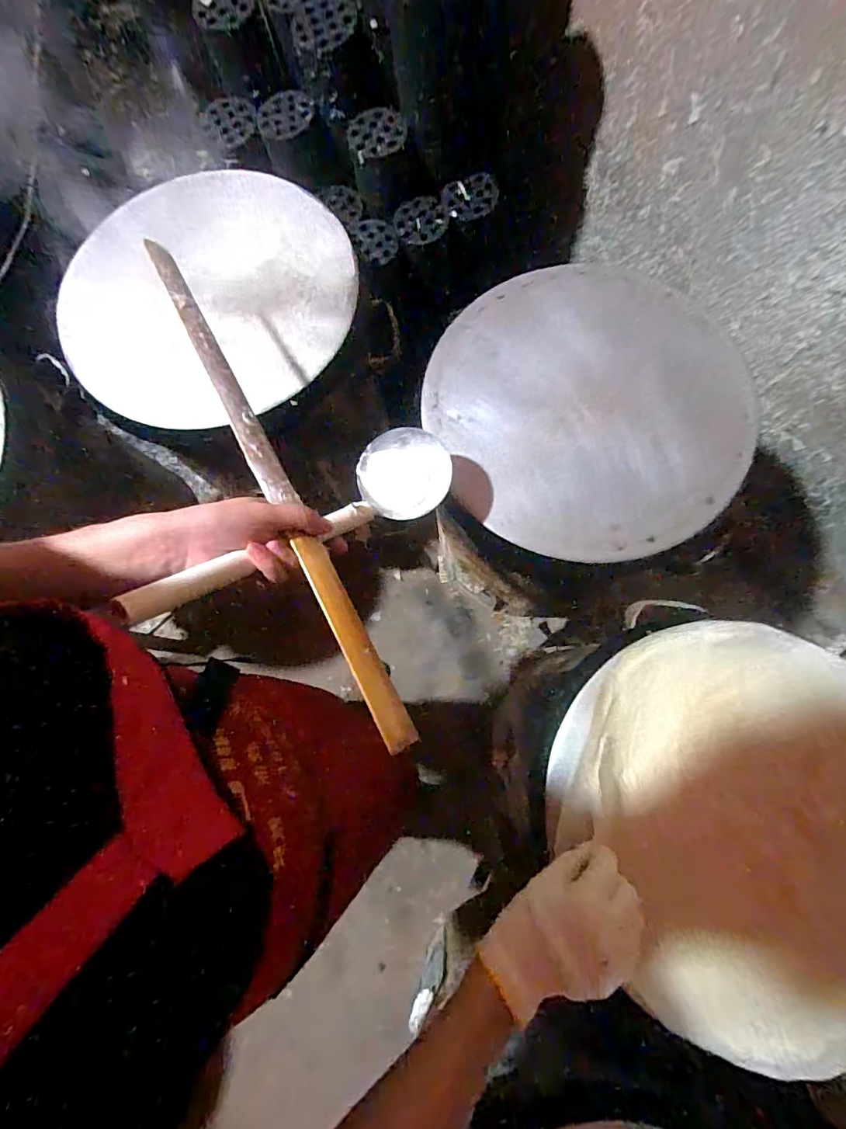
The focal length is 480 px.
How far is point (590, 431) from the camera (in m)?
0.55
